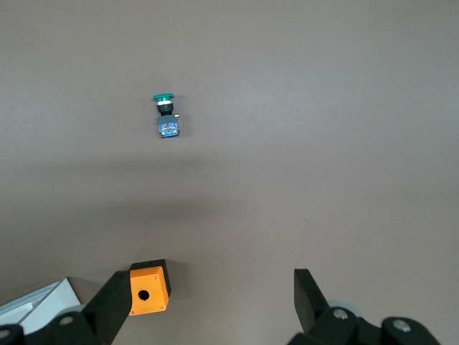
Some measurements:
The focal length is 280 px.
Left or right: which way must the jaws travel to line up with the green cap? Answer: Left
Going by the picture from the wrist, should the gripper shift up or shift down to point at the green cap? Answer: Up
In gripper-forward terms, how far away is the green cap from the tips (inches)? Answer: 14.1 inches
